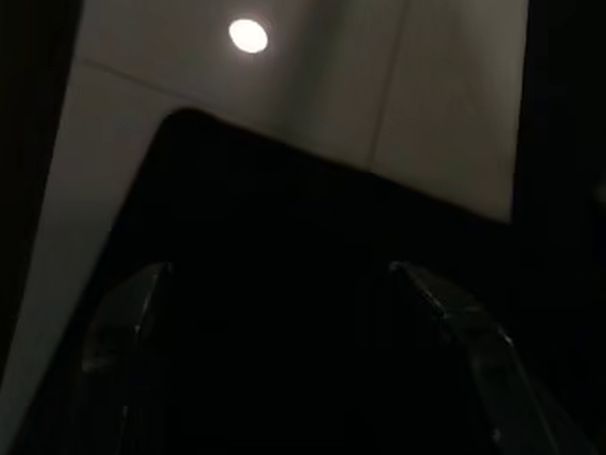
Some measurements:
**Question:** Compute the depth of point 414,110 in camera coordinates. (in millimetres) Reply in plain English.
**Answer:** 999 millimetres from the camera.

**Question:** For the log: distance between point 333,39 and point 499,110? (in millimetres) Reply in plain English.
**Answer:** ~249 millimetres

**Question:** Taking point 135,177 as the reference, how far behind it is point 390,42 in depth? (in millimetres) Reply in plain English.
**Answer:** Around 221 millimetres deeper.

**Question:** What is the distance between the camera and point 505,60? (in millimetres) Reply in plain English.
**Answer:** I'd estimate 1088 millimetres.

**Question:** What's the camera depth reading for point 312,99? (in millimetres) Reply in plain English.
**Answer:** Close to 968 millimetres.

